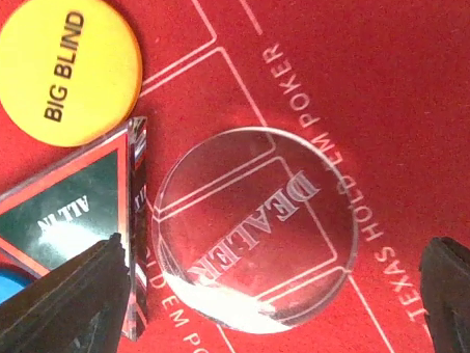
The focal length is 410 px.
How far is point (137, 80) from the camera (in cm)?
12.4
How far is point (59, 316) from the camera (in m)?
0.07
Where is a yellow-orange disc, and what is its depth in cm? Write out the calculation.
Pixel: (66, 64)
Edges: (24, 3), (108, 130)
Apparent span = √((108 − 24)² + (130 − 3)²) = 152 px
Real span ≈ 4.8 cm
Distance from the camera = focal length × real span / apparent span = 410 × 4.8 / 152 = 12.9 cm
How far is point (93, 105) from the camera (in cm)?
12.5
